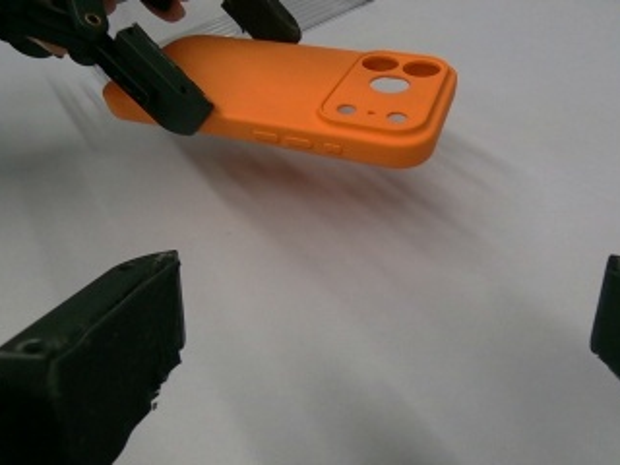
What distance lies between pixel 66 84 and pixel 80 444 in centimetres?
40.3

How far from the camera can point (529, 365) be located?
15.4cm

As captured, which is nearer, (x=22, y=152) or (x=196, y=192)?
(x=196, y=192)

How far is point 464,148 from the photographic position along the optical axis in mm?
239

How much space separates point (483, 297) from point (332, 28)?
0.29 meters

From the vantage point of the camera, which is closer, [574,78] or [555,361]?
[555,361]

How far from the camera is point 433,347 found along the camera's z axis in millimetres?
166

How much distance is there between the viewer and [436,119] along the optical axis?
0.538 feet

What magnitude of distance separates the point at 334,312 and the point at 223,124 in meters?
0.09

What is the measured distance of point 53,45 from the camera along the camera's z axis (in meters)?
0.16

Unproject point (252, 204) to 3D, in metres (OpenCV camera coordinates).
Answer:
(-0.031, -0.016, 0.241)

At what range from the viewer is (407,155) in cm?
15.8

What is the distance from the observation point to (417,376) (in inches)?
6.28

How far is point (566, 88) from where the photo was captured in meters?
0.26

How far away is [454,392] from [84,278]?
0.19 meters

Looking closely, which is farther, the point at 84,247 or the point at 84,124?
the point at 84,124

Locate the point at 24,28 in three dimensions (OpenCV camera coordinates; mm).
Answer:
(-98, -71, 153)

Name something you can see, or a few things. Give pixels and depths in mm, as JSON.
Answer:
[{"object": "case", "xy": [322, 92], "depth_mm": 180}]
